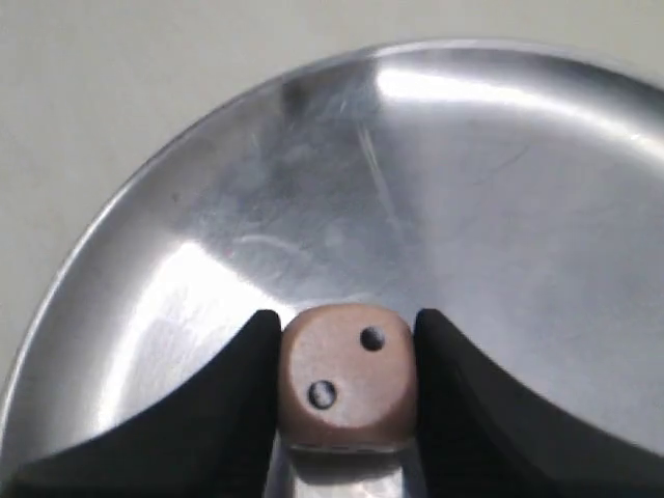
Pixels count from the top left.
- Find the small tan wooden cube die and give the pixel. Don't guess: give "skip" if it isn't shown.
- (348, 377)
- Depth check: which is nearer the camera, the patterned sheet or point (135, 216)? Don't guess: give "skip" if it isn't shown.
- skip
